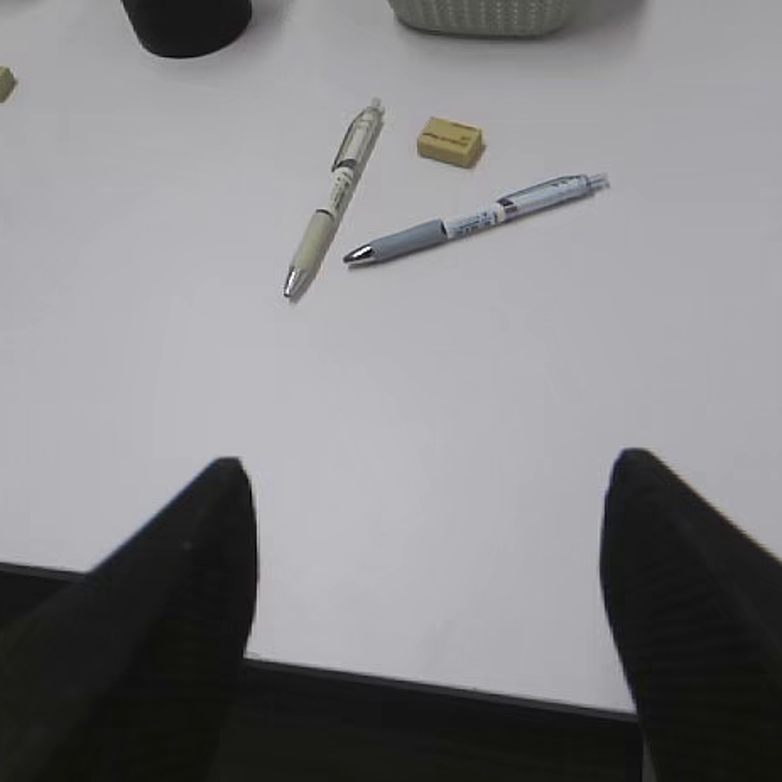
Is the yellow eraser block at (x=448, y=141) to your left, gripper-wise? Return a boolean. false
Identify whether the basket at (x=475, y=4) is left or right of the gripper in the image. right
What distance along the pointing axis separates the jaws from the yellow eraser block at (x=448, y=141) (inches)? about 14.0 inches
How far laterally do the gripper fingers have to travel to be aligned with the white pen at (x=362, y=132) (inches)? 1.2 inches left
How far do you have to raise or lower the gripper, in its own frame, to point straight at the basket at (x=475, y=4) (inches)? 2.1 inches up
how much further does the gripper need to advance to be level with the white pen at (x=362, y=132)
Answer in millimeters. about 376 millimeters
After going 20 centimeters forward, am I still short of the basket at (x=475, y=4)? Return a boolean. true
